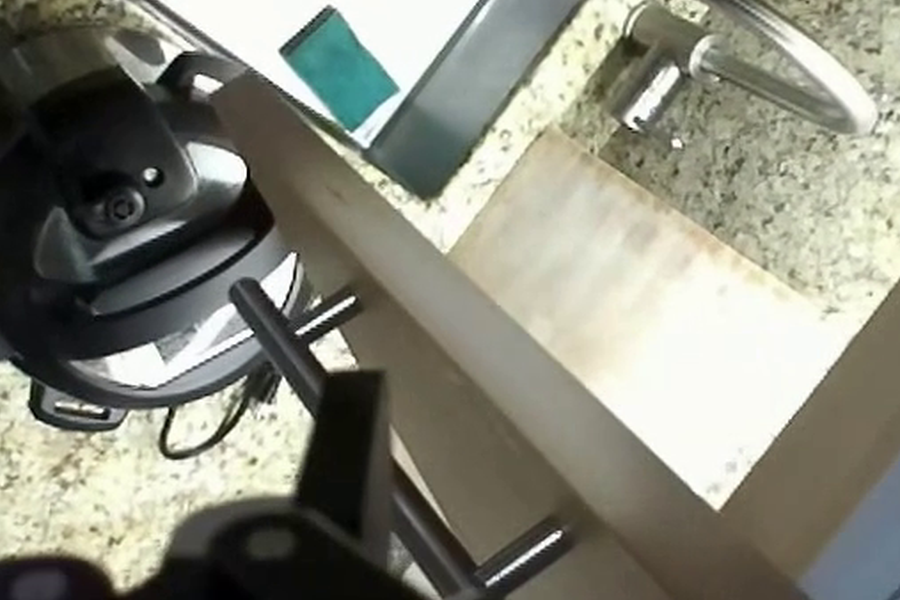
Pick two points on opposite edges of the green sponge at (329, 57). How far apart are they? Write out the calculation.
Physical span ≈ 11.0 cm
Endpoints: (304, 27), (375, 111)
Span in pixels = √((375 − 304)² + (111 − 27)²) = 110 px
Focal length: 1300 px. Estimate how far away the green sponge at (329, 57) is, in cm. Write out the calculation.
Distance = focal length × physical span ÷ span in pixels = 1300 × 11.0 ÷ 110 = 130.0 cm
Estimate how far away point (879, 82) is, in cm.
110.3
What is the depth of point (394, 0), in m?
1.287
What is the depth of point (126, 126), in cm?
79.9
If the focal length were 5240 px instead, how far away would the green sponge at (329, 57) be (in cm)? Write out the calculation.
Distance = focal length × physical span ÷ span in pixels = 5240 × 11.0 ÷ 110 = 524.0 cm
